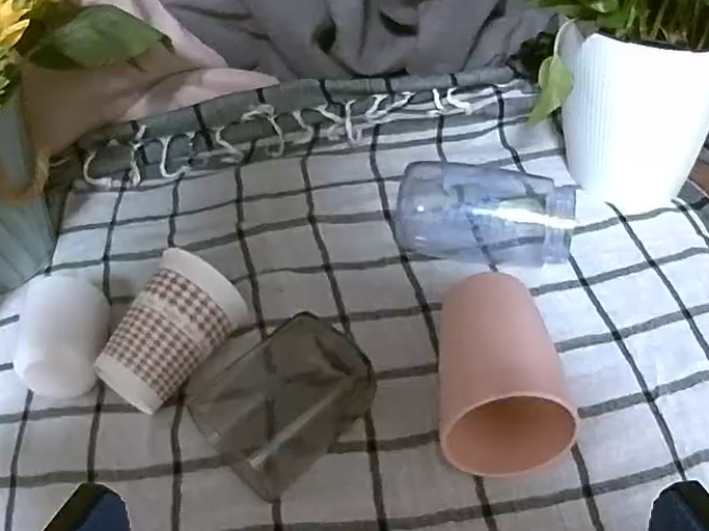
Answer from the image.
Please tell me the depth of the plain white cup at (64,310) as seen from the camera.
0.392 metres.

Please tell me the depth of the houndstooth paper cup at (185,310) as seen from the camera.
0.388 metres.

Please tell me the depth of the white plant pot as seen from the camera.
0.431 metres.

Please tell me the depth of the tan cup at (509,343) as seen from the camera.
0.338 metres.

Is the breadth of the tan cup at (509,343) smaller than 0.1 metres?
yes

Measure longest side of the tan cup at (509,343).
About 0.119 metres.

